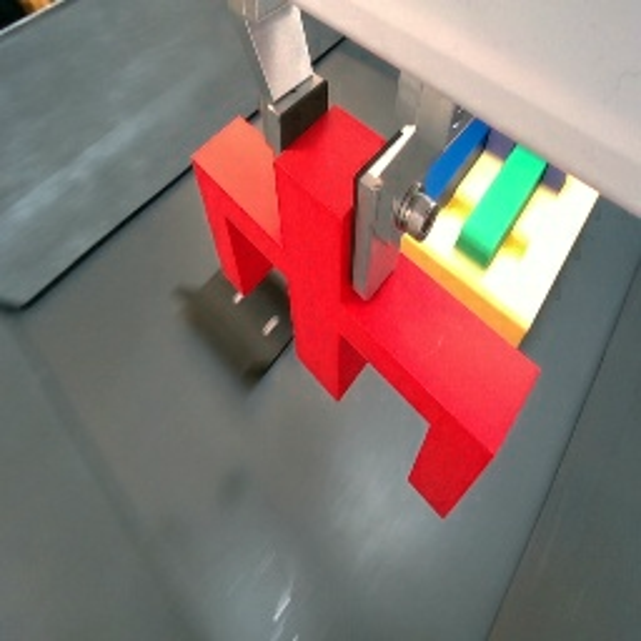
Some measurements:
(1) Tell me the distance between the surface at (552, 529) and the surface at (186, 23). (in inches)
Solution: 25.8
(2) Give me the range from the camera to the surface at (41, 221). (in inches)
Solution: 18.9
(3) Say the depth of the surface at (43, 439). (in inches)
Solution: 14.7
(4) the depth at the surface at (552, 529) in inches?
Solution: 13.4
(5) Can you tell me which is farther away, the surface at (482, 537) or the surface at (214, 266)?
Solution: surface at (214, 266)
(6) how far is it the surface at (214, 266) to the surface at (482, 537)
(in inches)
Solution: 14.8
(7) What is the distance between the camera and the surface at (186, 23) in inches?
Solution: 22.5
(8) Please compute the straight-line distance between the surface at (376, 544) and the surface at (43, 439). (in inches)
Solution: 12.9
